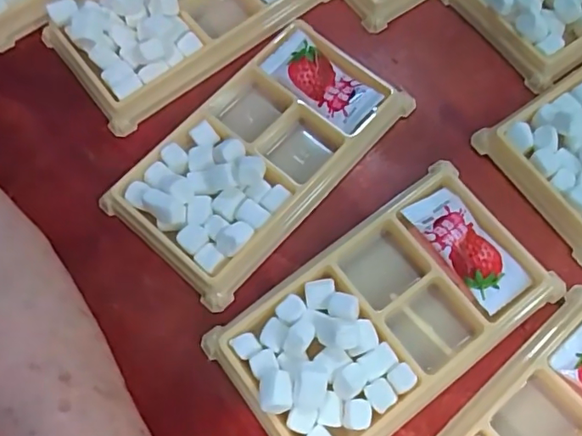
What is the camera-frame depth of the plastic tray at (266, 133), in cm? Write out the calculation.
Opposite edges: (351, 57), (159, 256)
Real span across the view ~ 13.0 cm
Apparent span = sqrt((351 - 159)**2 + (256 - 57)**2) = 277 px
Focal length ~ 550 px
Distance from the camera = focal length * real span / apparent span = 550 * 13.0 / 277 = 25.8 cm
